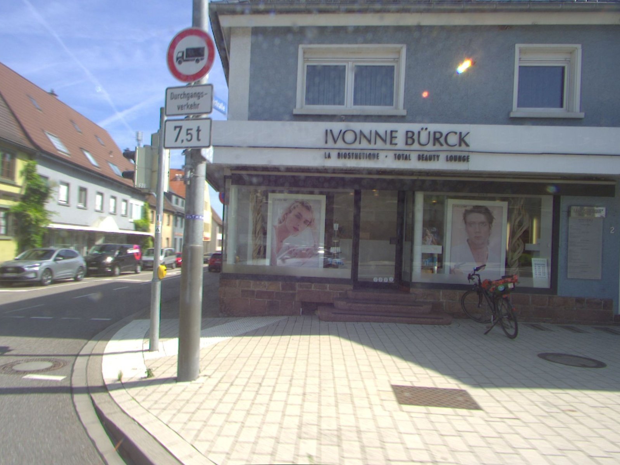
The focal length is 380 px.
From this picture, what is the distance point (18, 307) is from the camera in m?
9.37

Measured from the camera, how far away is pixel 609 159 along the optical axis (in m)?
7.03

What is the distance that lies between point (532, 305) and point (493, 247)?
1.36 m

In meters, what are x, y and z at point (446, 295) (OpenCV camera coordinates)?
(2.85, 1.27, 8.15)

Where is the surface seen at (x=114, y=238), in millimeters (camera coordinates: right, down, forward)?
(-15992, 490, 30151)

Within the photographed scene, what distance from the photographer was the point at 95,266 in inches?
747

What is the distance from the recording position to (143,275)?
23.3m

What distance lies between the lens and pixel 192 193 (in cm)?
5906

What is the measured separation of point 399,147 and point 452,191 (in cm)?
159

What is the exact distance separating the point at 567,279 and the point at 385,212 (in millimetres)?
5112

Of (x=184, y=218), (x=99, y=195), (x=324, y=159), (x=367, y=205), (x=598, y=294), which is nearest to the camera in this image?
(x=324, y=159)

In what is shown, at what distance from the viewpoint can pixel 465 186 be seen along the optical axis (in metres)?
8.00

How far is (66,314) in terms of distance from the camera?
8603 millimetres

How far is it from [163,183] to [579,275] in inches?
321

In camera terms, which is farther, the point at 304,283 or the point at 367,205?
the point at 367,205

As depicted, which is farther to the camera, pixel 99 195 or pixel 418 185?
pixel 99 195

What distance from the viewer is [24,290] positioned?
13173mm

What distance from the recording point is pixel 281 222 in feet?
29.5

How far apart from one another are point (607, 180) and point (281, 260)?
22.3 feet

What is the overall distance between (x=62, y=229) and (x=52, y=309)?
45.7 ft

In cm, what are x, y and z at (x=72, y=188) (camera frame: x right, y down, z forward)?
(-1378, -243, 2126)

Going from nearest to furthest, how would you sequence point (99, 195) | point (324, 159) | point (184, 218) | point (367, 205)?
1. point (324, 159)
2. point (367, 205)
3. point (99, 195)
4. point (184, 218)

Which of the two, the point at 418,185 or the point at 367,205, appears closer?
the point at 418,185
